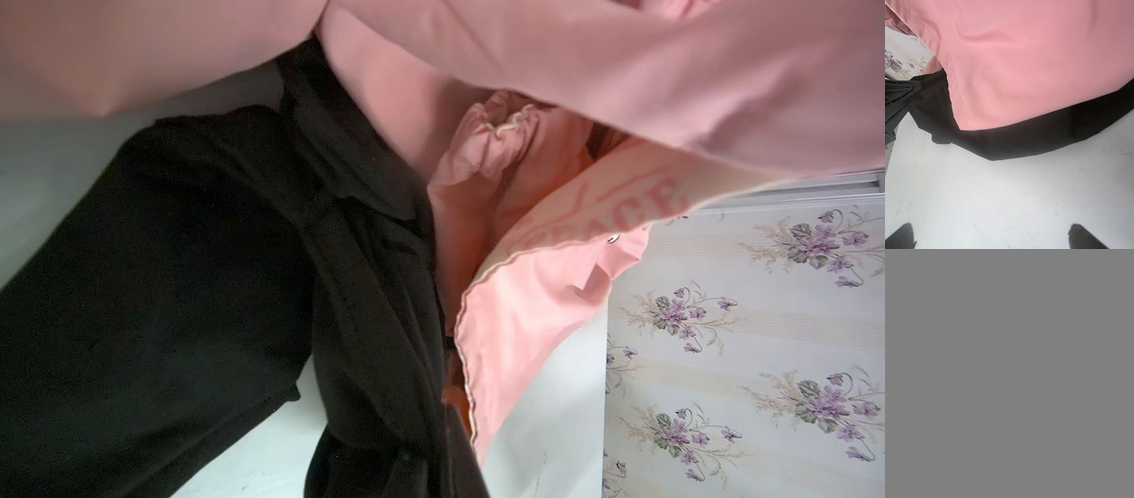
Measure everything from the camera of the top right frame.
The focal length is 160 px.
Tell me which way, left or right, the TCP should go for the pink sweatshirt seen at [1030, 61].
right
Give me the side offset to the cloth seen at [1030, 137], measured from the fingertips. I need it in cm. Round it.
5 centimetres right
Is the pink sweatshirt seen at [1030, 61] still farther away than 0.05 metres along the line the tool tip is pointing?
yes
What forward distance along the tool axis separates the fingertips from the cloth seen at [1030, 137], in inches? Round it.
4 inches
